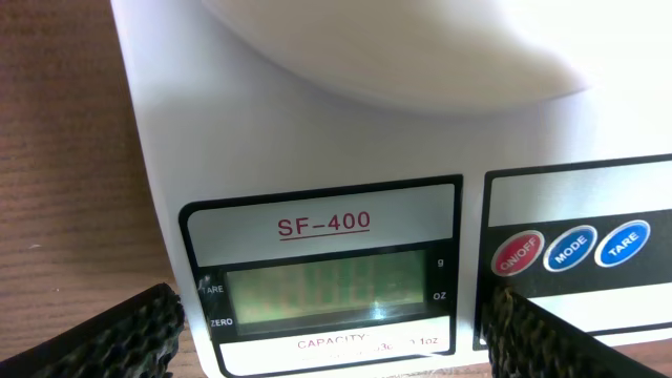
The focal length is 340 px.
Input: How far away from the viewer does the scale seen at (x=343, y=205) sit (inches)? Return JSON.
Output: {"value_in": 3.2}
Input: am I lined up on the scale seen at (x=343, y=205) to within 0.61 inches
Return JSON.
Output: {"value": false}
